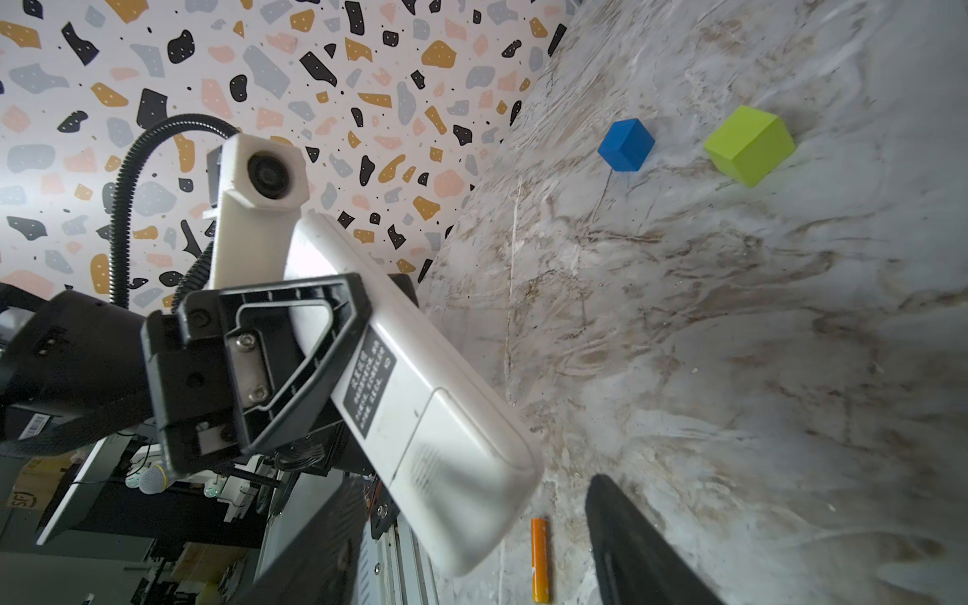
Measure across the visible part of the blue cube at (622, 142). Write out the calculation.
Physical size ≈ 4.0 cm
Endpoints: (607, 133), (646, 157)
Size in the image = √((646 − 607)² + (157 − 133)²) = 46 px
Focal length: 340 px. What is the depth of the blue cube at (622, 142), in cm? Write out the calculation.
Depth = focal length × physical size ÷ size in the image = 340 × 4.0 ÷ 46 = 29.6 cm
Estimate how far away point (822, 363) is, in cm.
15.8
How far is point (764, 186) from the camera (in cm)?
21.4
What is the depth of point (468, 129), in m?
0.674
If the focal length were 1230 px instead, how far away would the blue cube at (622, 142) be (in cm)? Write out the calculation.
Depth = focal length × physical size ÷ size in the image = 1230 × 4.0 ÷ 46 = 107.0 cm
